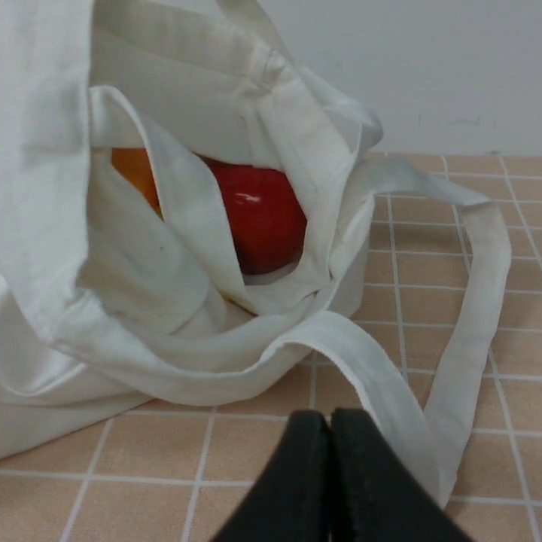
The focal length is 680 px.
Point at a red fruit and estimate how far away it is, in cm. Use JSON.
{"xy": [262, 215], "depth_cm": 38.8}
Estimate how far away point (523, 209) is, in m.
0.535
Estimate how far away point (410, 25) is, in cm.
54.1
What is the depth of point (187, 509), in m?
0.297
